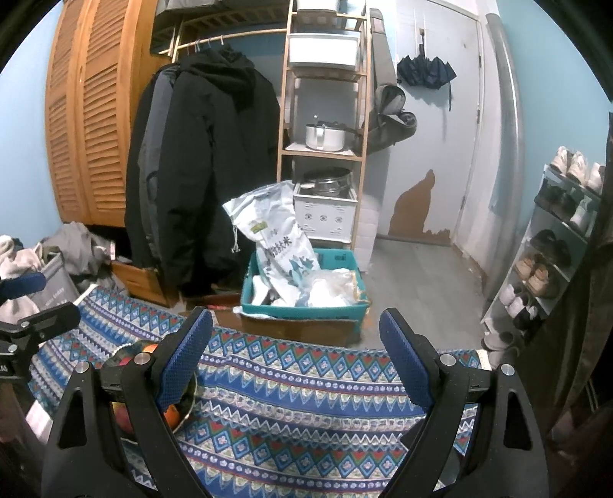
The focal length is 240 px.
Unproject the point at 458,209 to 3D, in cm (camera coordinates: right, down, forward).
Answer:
(126.6, -29.9, 152.2)

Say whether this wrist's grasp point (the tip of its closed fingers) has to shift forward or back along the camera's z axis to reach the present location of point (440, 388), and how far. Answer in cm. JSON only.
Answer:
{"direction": "back", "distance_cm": 7.1}

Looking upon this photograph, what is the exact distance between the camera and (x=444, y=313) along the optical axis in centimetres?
104.8

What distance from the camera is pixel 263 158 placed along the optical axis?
2.512 ft

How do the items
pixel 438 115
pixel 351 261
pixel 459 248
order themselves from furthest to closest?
pixel 459 248 → pixel 438 115 → pixel 351 261

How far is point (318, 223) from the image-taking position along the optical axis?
2.739ft

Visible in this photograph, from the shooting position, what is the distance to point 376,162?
3.344ft

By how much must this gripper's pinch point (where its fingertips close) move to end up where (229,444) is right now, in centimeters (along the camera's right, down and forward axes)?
(-11.0, 28.7, 14.7)

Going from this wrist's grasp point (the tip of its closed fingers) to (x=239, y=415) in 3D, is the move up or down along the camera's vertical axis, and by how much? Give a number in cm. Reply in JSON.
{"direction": "down", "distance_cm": 25.7}

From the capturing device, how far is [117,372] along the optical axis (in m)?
0.060

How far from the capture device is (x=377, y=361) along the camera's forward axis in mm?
434

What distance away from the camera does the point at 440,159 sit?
1.362 m

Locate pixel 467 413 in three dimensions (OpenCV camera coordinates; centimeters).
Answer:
(35.4, 34.1, 29.8)

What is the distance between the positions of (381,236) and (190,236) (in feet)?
4.696

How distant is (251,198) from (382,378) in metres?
0.544

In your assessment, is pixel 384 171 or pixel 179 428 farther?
pixel 384 171

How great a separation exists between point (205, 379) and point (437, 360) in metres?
0.462

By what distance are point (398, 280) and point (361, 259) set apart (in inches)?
10.59

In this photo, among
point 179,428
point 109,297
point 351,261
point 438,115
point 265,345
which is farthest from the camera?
point 438,115

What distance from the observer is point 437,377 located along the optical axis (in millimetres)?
62

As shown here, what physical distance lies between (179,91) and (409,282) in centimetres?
142.2

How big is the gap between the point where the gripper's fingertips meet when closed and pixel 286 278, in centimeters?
56.5

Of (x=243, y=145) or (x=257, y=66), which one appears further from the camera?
(x=257, y=66)

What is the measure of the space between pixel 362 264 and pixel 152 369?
132.9 centimetres

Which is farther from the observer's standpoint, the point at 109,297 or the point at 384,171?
the point at 384,171

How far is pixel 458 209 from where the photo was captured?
59.91 inches

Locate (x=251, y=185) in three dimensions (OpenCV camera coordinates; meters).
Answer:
(-0.140, -0.197, 0.719)
